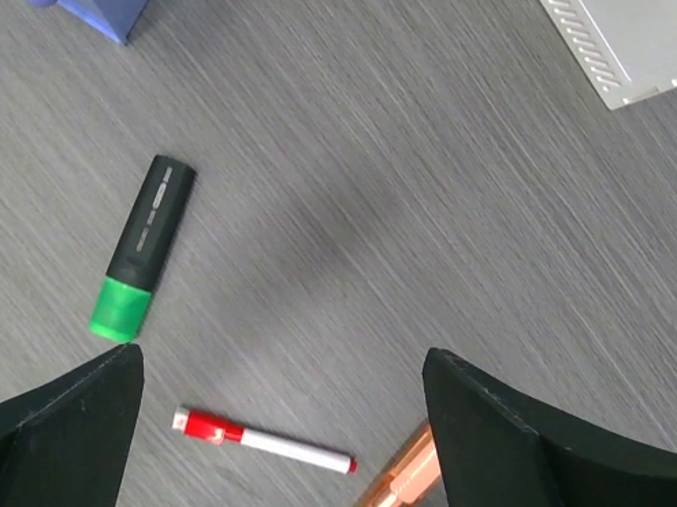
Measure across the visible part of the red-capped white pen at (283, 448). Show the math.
True size ≈ 11.2 cm
Edges: (174, 417), (356, 469)
Size in pixels = √((356 − 174)² + (469 − 417)²) = 189 px
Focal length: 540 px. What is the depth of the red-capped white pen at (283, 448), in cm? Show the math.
Distance = focal length × true size / size in pixels = 540 × 11.2 / 189 = 32.0 cm
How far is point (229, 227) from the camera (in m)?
0.31
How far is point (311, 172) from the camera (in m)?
0.31
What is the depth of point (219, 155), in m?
0.30
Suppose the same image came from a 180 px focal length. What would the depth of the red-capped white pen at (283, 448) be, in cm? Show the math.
Distance = focal length × true size / size in pixels = 180 × 11.2 / 189 = 10.7 cm
